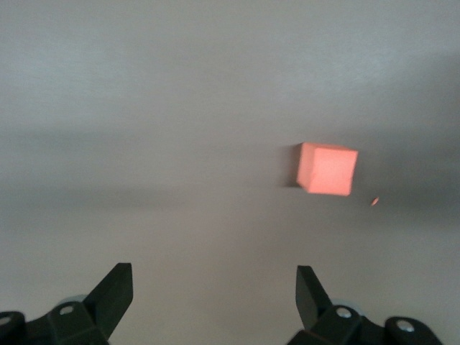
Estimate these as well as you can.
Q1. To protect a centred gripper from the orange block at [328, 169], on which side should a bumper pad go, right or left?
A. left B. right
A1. B

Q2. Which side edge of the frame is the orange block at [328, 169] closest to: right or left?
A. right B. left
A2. A

